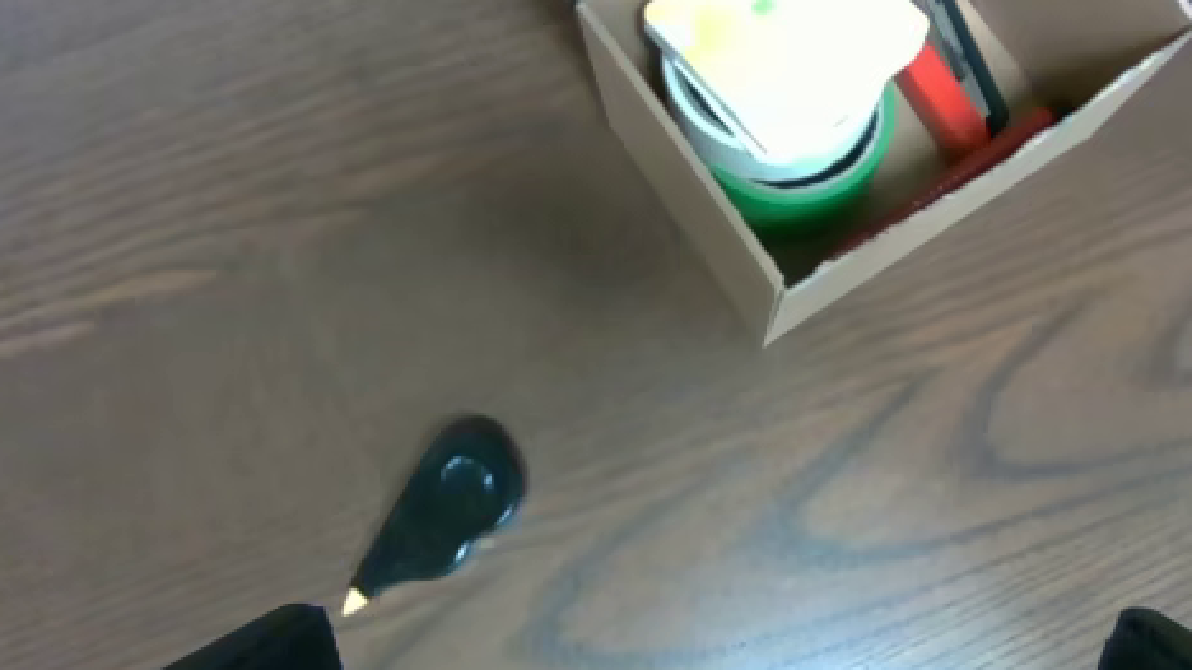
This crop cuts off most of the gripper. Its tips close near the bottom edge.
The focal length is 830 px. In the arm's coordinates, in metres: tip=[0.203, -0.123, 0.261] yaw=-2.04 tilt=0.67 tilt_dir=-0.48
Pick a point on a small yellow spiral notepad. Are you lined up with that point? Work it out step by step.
Small yellow spiral notepad: pixel (788, 26)
Spot straight below the gripper: (700, 572)
Error right in the image: about 0.029 m
Error up in the image: about 0.200 m
Image right, in the arm's axes = (cos(yaw), sin(yaw)) = (cos(-2.04), sin(-2.04)) = (-0.452, -0.892)
Image up, in the arm's axes = (-sin(yaw), cos(yaw)) = (0.892, -0.452)
Move = error right * image right + error up * image up = 0.029 * (-0.452, -0.892) + 0.200 * (0.892, -0.452) = (0.165, -0.116) m
New position = tip + move = (0.203, -0.123) + (0.165, -0.116) = (0.368, -0.239) m
Distance to move = sqrt(0.165^2 + (-0.116)^2) = 0.202 m
Lined up (within 0.02 m)? 0.202 >= 0.02, so no
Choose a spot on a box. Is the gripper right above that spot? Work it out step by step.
Box: pixel (1081, 19)
Spot straight below the gripper: (700, 572)
Error right in the image: about 0.153 m
Error up in the image: about 0.226 m
Image right, in the arm's axes = (cos(yaw), sin(yaw)) = (cos(-2.04), sin(-2.04)) = (-0.452, -0.892)
Image up, in the arm's axes = (-sin(yaw), cos(yaw)) = (0.892, -0.452)
Move = error right * image right + error up * image up = 0.153 * (-0.452, -0.892) + 0.226 * (0.892, -0.452) = (0.132, -0.239) m
New position = tip + move = (0.203, -0.123) + (0.132, -0.239) = (0.335, -0.362) m
Distance to move = sqrt(0.132^2 + (-0.239)^2) = 0.273 m
Lined up (within 0.02 m)? 0.273 >= 0.02, so no
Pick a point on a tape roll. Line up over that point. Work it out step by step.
Tape roll: pixel (719, 149)
Spot straight below the gripper: (700, 572)
Error right in the image: about 0.004 m
Error up in the image: about 0.158 m
Image right, in the arm's axes = (cos(yaw), sin(yaw)) = (cos(-2.04), sin(-2.04)) = (-0.452, -0.892)
Image up, in the arm's axes = (-sin(yaw), cos(yaw)) = (0.892, -0.452)
Move = error right * image right + error up * image up = 0.004 * (-0.452, -0.892) + 0.158 * (0.892, -0.452) = (0.139, -0.075) m
New position = tip + move = (0.203, -0.123) + (0.139, -0.075) = (0.342, -0.198) m
Distance to move = sqrt(0.139^2 + (-0.075)^2) = 0.158 m
Lined up to begin with (within 0.02 m)? 0.158 >= 0.02, so no
